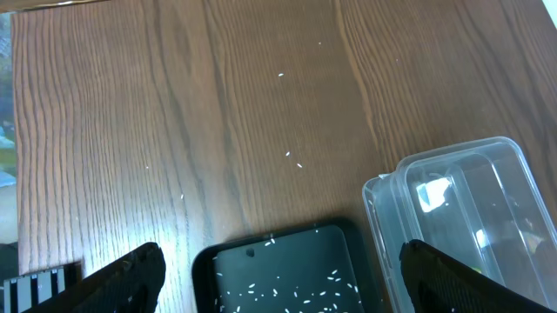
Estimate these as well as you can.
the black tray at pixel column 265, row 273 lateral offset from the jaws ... Left by 1.7 centimeters.
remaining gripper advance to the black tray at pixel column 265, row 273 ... 16.4 centimeters.
